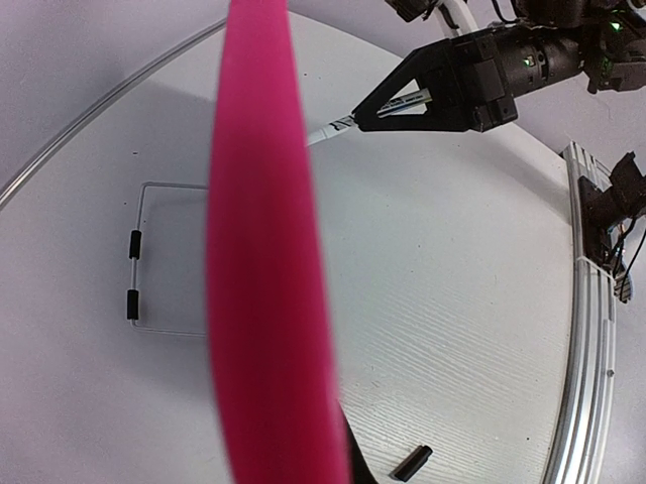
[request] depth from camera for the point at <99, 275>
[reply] 28.7 centimeters
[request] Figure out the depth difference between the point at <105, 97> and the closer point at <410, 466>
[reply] 15.4 centimeters
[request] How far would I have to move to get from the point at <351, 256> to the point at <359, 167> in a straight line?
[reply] 12.5 centimeters
